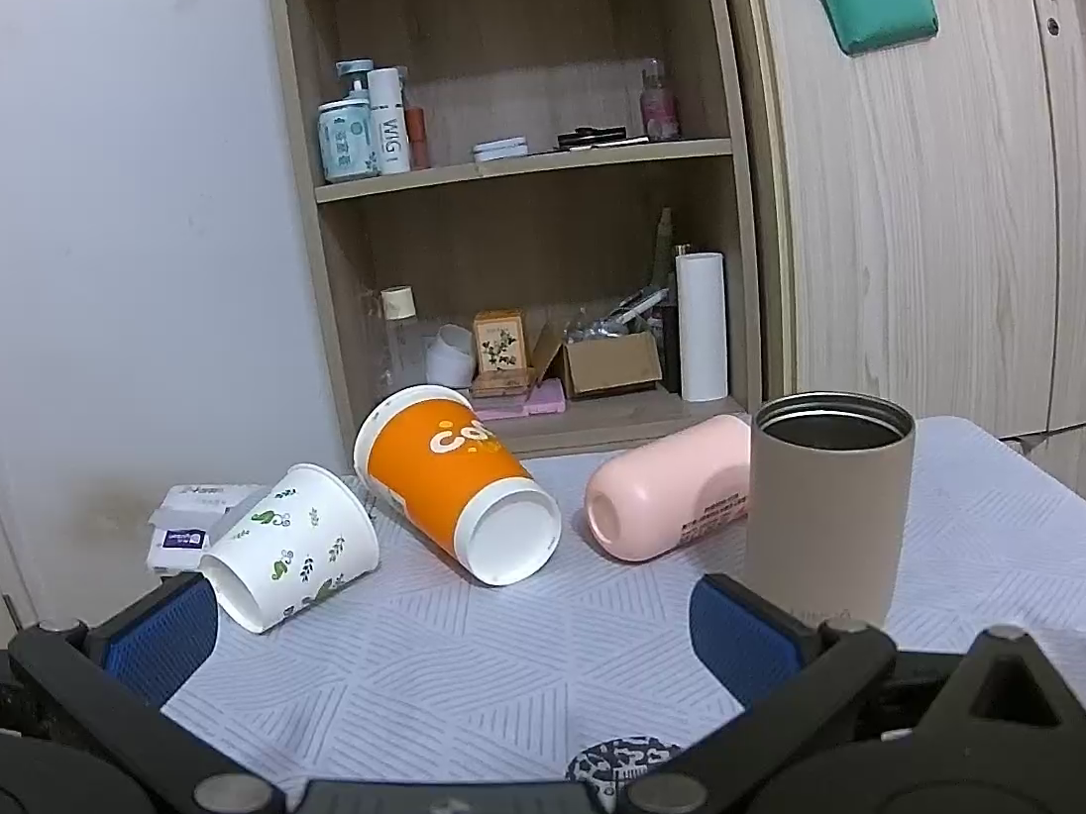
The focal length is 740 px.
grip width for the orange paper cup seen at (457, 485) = 6.9 centimeters
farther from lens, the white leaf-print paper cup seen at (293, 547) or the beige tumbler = the white leaf-print paper cup
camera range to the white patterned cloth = 33.9 centimeters
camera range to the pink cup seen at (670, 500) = 37.7 centimeters
